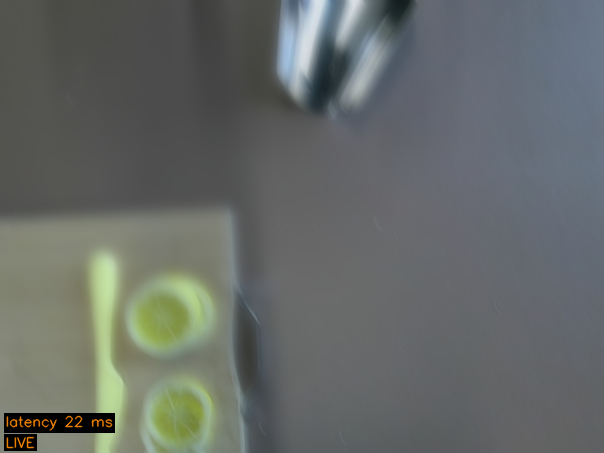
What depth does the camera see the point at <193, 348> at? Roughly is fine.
Close to 36cm.
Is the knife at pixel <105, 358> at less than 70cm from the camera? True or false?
True
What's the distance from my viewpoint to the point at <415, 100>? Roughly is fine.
Roughly 36cm from the viewpoint.
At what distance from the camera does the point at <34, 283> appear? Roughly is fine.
Its depth is about 36cm.
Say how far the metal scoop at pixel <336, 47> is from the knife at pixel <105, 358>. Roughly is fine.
~31cm
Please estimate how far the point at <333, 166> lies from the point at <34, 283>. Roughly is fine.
Around 27cm, point to point.
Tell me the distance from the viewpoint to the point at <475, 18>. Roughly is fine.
About 35cm.
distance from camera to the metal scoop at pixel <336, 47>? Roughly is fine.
I'd say 34cm.
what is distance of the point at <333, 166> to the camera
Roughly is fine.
The depth is 36cm.
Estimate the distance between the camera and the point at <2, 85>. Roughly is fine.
I'd say 37cm.
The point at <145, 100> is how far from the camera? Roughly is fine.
37cm or so.
